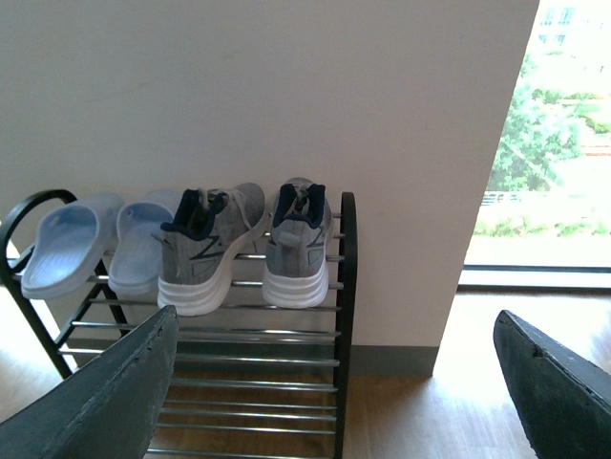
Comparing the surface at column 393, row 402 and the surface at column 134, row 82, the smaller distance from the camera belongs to the surface at column 134, row 82.
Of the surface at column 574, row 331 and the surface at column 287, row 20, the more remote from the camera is the surface at column 574, row 331.
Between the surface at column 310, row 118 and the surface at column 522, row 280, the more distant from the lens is the surface at column 522, row 280.
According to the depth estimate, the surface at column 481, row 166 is 60.8 centimeters from the camera.
